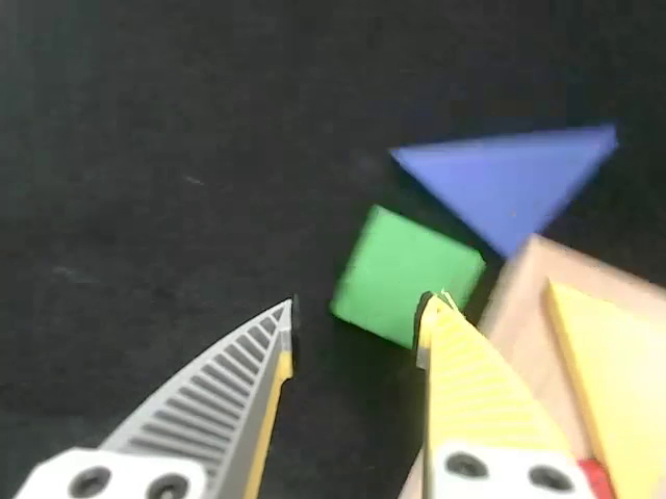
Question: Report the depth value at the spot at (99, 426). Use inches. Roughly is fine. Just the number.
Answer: 6

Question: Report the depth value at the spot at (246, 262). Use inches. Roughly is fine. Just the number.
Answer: 6

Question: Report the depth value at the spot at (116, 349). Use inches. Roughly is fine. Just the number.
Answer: 6

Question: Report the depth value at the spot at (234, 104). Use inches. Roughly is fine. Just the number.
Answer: 6

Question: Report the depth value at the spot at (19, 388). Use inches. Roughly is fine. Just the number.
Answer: 6

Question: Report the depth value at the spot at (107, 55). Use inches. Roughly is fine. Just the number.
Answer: 6

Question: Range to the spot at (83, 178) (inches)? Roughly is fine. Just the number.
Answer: 6

